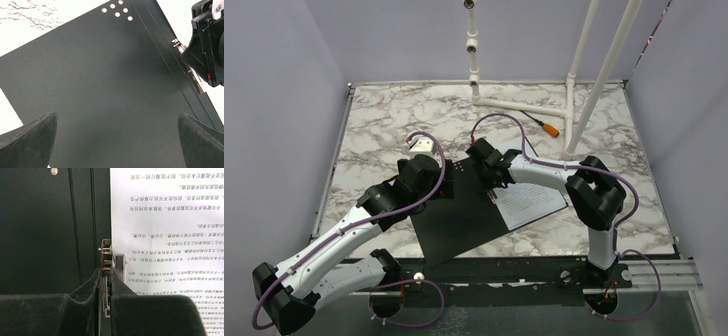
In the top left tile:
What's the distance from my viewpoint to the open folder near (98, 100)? Measured from the camera, the open folder near (98, 100) is 31.4 centimeters away.
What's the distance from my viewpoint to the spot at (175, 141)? Measured from the camera, the spot at (175, 141) is 32.1 centimeters away.
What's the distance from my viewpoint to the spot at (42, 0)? Measured from the camera, the spot at (42, 0) is 31.5 centimeters away.
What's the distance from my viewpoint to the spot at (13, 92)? Measured from the camera, the spot at (13, 92) is 30.3 centimeters away.
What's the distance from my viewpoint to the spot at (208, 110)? Measured from the camera, the spot at (208, 110) is 32.9 centimeters away.
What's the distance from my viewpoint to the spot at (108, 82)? Measured from the camera, the spot at (108, 82) is 31.7 centimeters away.
